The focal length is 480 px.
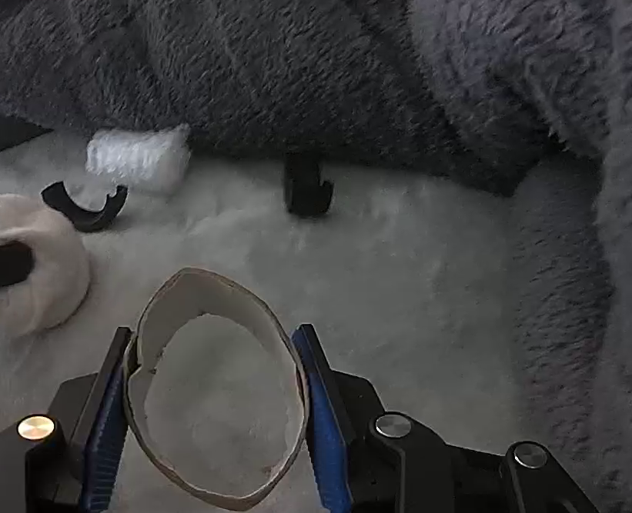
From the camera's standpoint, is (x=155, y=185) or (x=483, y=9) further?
(x=155, y=185)

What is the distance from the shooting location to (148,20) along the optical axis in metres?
0.25

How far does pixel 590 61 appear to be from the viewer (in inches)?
3.44

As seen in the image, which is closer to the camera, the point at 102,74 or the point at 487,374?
the point at 487,374

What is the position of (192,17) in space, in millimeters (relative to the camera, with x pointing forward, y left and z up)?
(245, 68, 141)

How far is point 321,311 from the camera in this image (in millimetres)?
196

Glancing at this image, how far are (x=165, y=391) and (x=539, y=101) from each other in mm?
162

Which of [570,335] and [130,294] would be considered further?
[130,294]

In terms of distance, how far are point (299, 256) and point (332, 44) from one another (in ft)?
0.37

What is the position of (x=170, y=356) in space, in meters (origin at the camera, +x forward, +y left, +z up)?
(0.185, 0.058, -0.042)

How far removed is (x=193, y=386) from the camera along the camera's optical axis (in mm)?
175

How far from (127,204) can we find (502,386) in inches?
8.80

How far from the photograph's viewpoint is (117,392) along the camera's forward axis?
0.294ft

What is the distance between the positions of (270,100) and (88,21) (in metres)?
0.14

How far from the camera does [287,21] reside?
0.769 feet

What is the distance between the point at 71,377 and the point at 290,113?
170 mm

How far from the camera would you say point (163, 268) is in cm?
22.2

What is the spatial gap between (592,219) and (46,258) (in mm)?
219

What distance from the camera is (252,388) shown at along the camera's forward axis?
0.17 metres

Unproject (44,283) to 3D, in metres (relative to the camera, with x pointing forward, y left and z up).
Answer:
(0.182, 0.117, -0.014)

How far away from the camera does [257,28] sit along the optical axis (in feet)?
0.78

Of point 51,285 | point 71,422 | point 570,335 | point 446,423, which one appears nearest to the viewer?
point 71,422

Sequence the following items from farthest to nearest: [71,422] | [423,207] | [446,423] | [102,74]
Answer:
[102,74] → [423,207] → [446,423] → [71,422]
